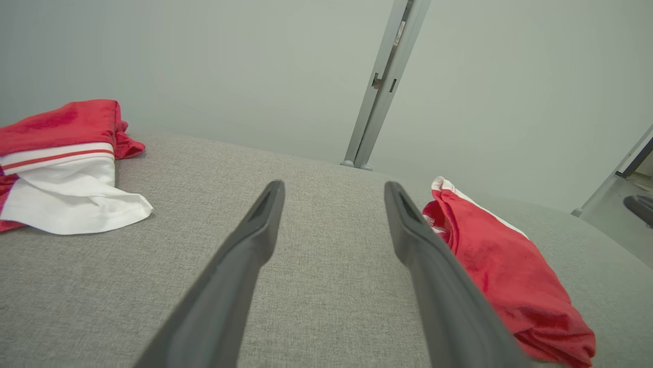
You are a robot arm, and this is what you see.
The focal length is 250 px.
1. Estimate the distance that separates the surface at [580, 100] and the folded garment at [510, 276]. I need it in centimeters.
approx. 85.9 cm
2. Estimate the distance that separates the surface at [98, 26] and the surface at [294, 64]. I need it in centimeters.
approx. 44.1 cm
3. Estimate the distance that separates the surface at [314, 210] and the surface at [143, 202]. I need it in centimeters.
approx. 17.7 cm
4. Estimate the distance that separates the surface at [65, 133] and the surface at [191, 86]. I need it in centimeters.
approx. 42.5 cm
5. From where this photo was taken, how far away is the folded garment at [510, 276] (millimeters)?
approx. 224 mm
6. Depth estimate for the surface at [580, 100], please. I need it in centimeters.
approx. 72.9 cm
